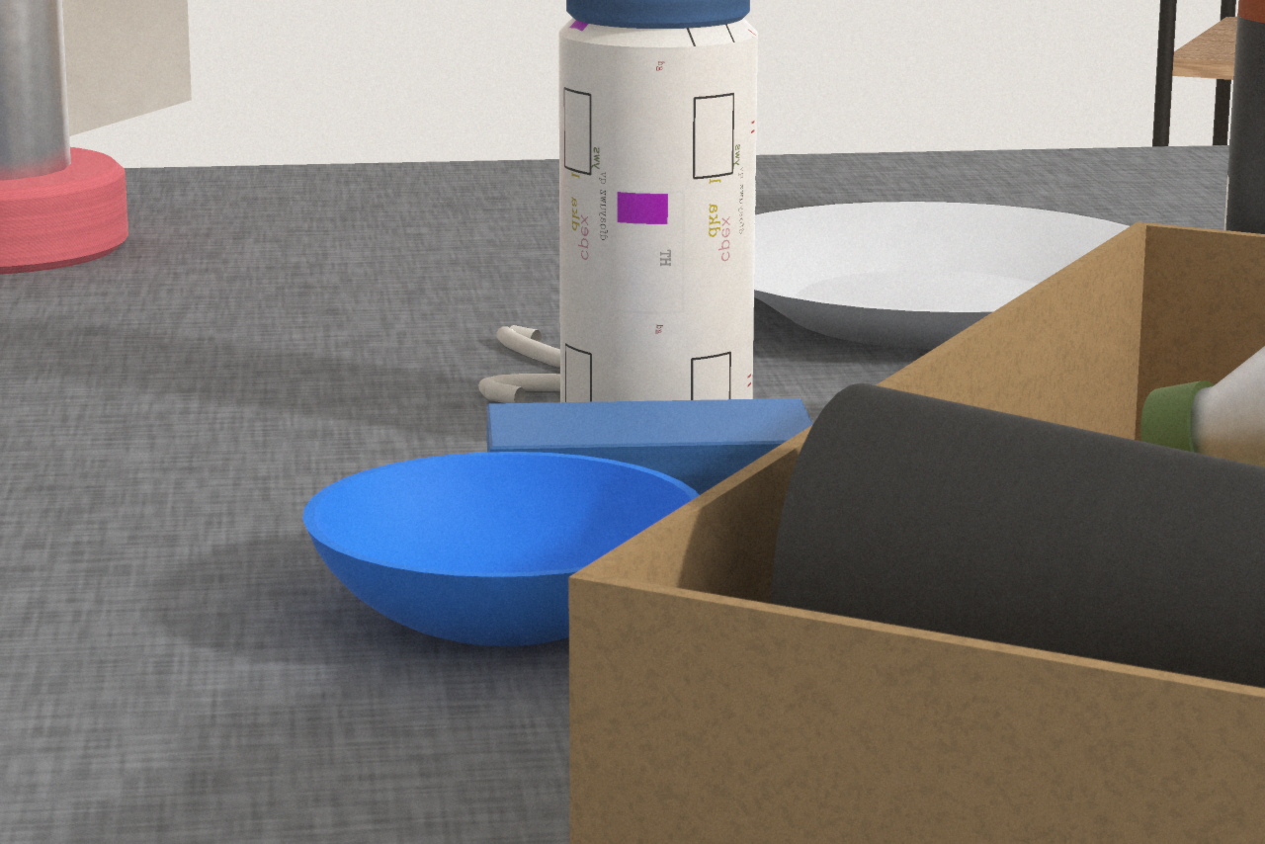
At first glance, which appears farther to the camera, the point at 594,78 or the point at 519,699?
the point at 594,78

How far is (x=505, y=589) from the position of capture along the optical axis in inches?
27.58

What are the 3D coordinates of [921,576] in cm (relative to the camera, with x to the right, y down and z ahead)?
(5.9, 3.2, 57.5)

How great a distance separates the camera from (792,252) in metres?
1.13

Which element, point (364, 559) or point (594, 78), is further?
point (594, 78)

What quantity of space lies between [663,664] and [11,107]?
2.196 feet

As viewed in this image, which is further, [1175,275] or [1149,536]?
[1175,275]

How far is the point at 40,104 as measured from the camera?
1153 millimetres

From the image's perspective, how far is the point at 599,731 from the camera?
56.5 centimetres

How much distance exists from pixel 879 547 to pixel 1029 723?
0.07 meters

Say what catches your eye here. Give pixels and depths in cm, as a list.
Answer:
- bowl [483, 535]: 79.1 cm

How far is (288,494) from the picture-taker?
33.86 inches

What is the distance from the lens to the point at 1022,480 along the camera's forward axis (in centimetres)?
57.6

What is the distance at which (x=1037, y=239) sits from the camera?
3.738ft

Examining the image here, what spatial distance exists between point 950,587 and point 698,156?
0.32 m

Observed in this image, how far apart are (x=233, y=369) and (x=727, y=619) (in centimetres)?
48.7

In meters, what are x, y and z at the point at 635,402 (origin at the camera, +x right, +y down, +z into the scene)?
(0.001, -0.006, 0.856)

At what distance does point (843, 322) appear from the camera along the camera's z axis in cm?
102.1
